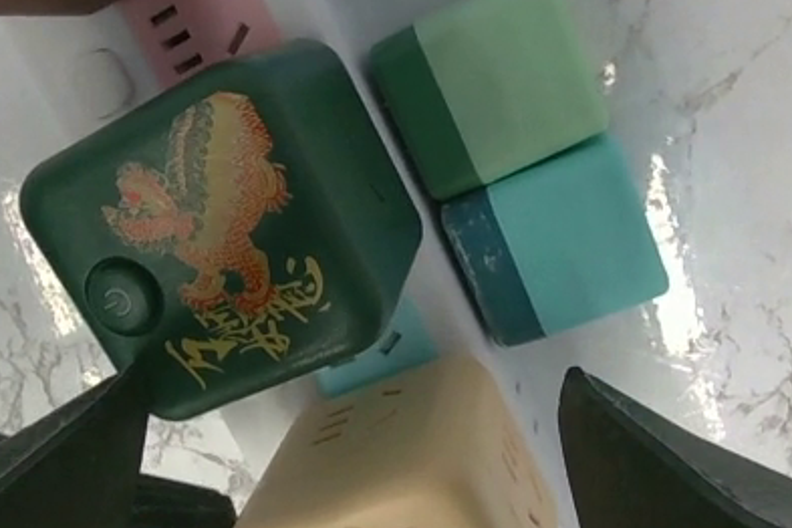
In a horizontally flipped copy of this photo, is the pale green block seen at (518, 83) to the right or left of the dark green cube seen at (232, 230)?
left
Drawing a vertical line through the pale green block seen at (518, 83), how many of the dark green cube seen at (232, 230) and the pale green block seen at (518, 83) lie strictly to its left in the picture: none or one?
one
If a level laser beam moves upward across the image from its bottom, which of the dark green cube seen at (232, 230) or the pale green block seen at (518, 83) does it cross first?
the dark green cube
